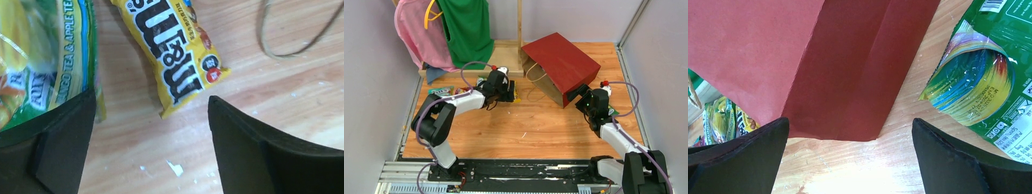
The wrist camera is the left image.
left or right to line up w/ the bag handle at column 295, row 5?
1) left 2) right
2
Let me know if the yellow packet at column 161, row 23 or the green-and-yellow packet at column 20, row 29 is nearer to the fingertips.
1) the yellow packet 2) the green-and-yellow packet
1
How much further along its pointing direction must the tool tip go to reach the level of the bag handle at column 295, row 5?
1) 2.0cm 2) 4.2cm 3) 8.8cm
3
